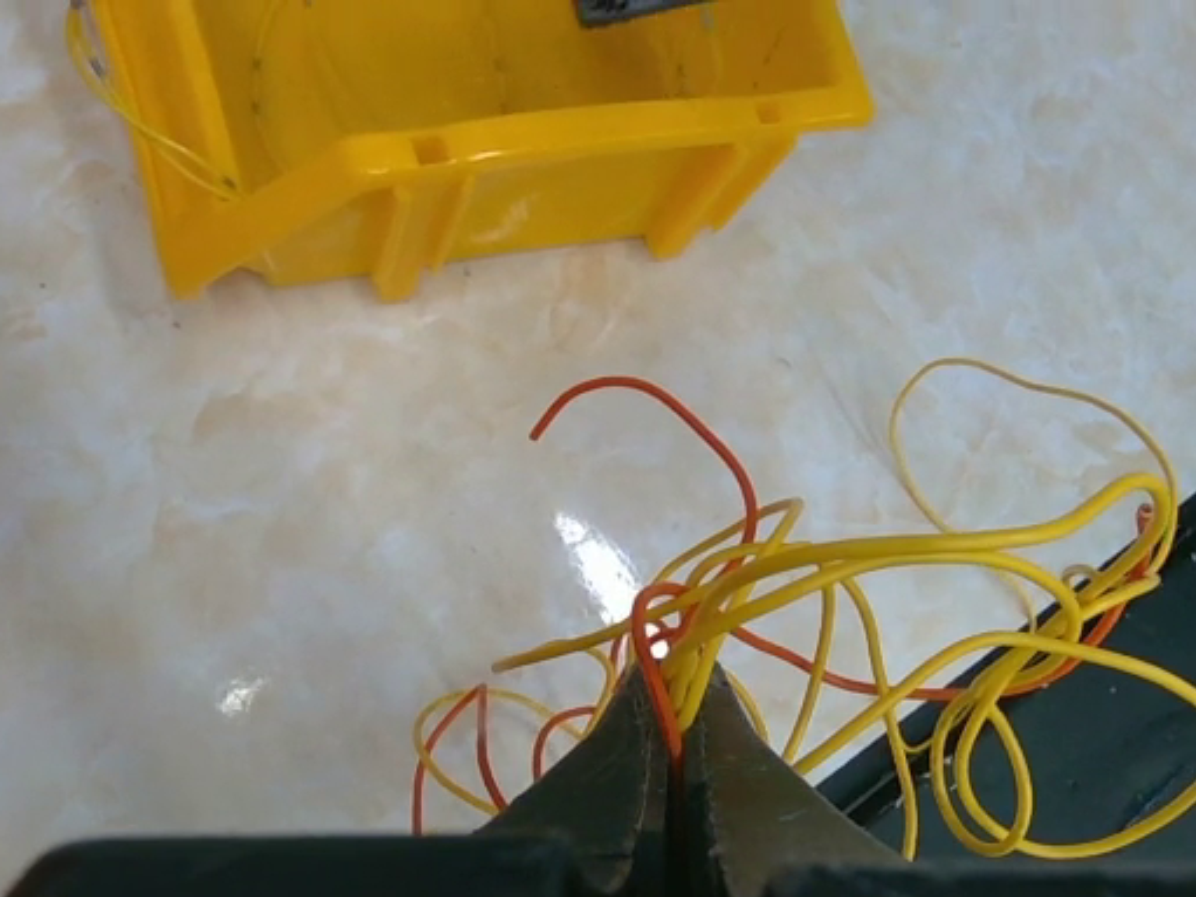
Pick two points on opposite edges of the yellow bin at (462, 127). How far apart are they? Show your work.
Physical size ≈ 16.0 cm
Edge pixels: (139, 149), (789, 149)
Apparent size = 789 - 139 = 650 px
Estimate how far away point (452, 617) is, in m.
0.257
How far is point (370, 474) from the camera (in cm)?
25.4
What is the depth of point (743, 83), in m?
0.270
